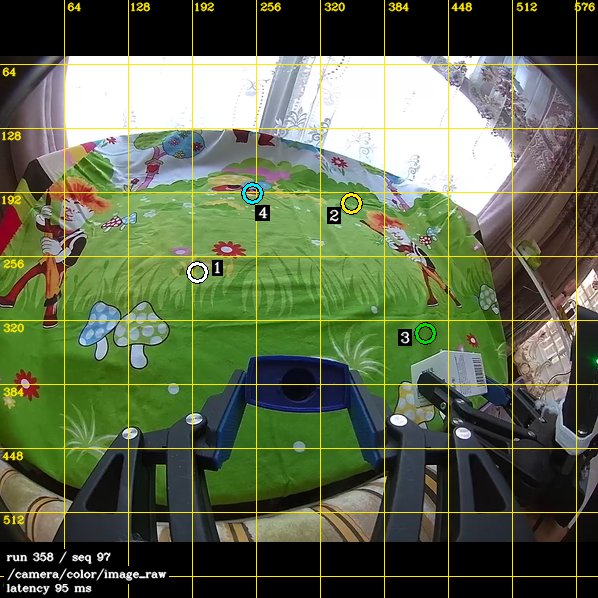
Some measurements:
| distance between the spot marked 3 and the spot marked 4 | 14 in. |
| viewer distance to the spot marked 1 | 9 in. |
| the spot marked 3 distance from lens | 11 in. |
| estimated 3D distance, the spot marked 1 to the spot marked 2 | 14 in. |
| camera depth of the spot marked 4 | 14 in. |
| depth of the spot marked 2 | 17 in. |
